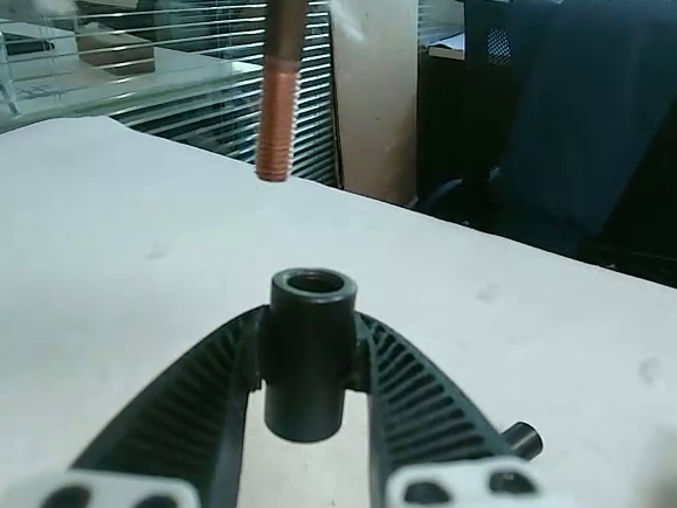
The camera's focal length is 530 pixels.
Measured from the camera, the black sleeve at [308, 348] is 12.7 centimeters away.
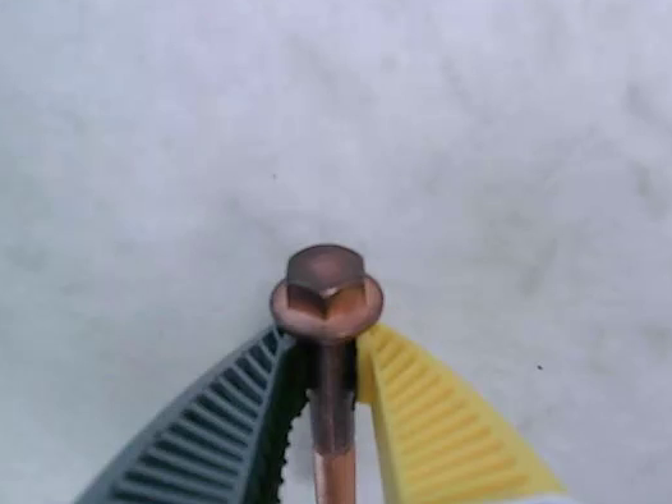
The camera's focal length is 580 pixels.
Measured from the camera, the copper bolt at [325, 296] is 10.5 centimeters away.
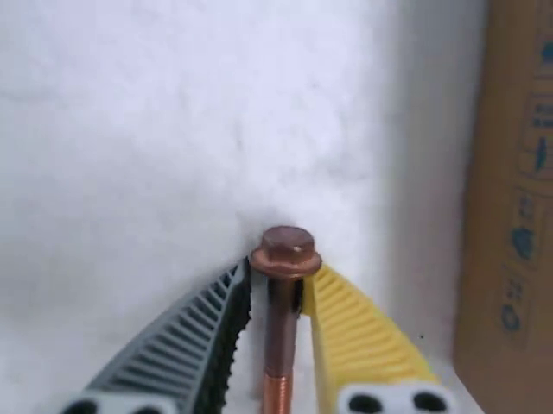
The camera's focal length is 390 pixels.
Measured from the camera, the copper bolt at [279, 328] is 12.3 centimeters away.
